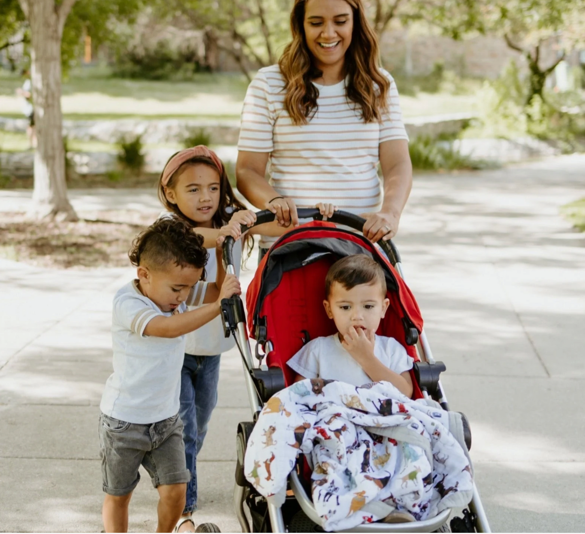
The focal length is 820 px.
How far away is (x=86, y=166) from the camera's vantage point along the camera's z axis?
47.8ft

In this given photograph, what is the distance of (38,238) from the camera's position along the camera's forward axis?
29.5 ft

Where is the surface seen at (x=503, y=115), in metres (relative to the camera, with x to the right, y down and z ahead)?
(4.73, -3.39, 18.33)

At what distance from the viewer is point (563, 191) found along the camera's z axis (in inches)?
500

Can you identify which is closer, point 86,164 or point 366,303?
point 366,303

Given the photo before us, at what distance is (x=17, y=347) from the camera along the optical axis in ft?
18.2

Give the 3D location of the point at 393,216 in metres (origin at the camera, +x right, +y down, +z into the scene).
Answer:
(0.42, -0.21, 3.35)

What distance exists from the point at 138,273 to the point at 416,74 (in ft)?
98.7

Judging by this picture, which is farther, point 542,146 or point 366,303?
point 542,146

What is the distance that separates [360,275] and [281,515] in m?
0.90

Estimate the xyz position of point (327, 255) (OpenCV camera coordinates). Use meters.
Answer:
(0.14, -0.05, 3.25)

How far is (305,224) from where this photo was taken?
3.29 metres

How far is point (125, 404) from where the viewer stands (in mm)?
2855

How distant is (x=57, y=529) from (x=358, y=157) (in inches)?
79.7

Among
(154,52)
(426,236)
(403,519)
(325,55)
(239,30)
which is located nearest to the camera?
(403,519)

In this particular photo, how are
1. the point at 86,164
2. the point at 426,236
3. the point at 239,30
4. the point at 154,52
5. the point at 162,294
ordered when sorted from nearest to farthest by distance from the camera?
the point at 162,294
the point at 426,236
the point at 86,164
the point at 239,30
the point at 154,52

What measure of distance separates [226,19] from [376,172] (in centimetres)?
1231

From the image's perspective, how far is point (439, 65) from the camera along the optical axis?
3072cm

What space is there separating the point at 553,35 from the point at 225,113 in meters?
8.86

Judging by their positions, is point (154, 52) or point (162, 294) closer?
point (162, 294)

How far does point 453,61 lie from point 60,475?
30272 millimetres

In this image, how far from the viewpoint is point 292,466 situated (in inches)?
97.3

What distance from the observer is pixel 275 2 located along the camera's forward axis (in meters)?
18.2
